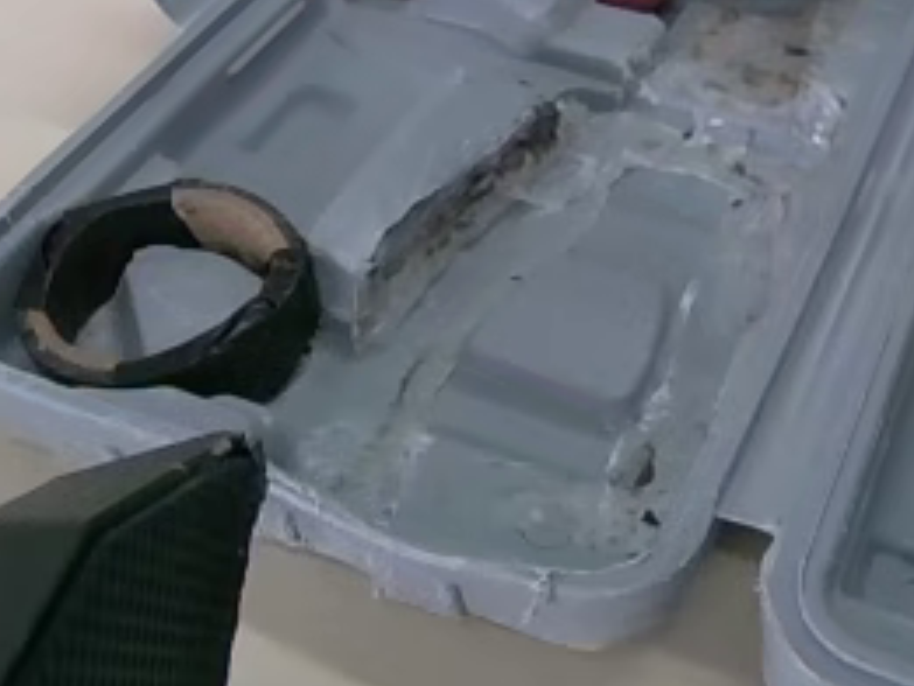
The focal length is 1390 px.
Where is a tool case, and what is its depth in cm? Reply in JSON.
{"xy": [870, 257], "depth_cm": 21.6}
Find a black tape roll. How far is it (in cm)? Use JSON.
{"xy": [246, 358], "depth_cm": 20.3}
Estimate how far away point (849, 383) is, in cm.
19.5
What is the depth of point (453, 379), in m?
0.21
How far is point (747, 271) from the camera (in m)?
0.23
